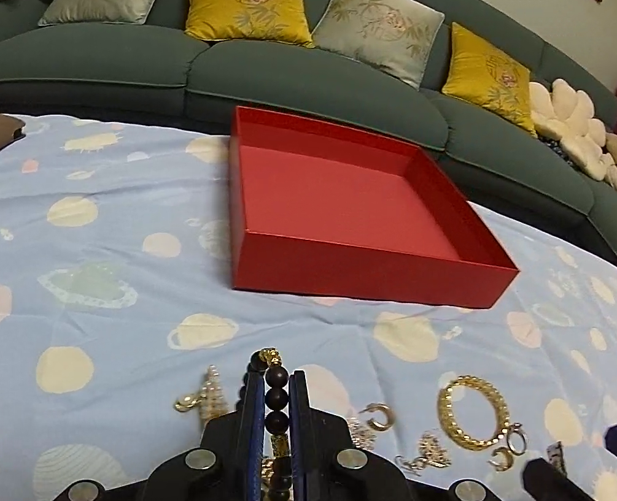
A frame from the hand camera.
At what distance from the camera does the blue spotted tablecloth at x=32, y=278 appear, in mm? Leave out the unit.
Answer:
206
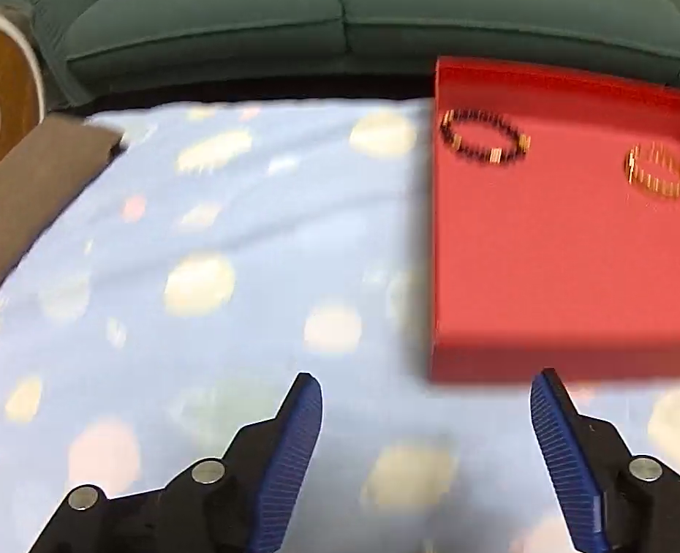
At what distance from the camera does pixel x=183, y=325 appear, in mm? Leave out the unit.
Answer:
244
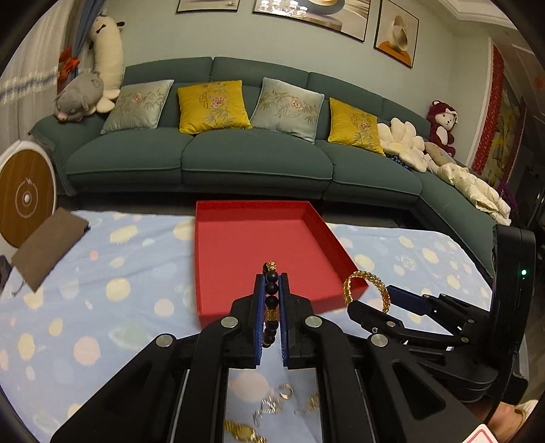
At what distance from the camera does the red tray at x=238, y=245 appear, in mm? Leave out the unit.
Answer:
379
